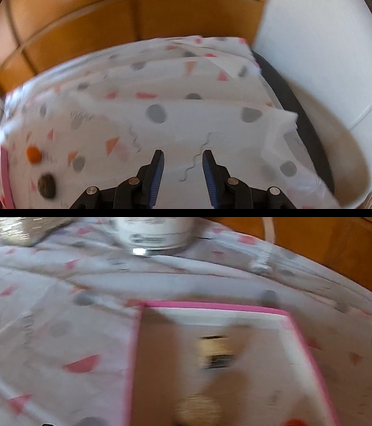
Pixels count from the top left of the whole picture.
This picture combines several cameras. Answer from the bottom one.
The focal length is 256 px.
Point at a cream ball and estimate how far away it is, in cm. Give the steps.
Position in the image: (197, 413)
Opposite edges: (177, 409), (221, 416)
Size in the image = √((221 − 177)² + (416 − 409)²) = 45 px
Actual size ≈ 3.5 cm
Distance = focal length × actual size ÷ size in the image = 256 × 3.5 ÷ 45 = 19.9 cm
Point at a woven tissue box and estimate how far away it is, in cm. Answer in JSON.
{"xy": [37, 217], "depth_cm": 43.8}
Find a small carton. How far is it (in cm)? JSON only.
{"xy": [214, 352], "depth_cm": 24.0}
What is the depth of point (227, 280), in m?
0.349
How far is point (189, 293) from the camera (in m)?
0.350
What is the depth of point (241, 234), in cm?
46.4
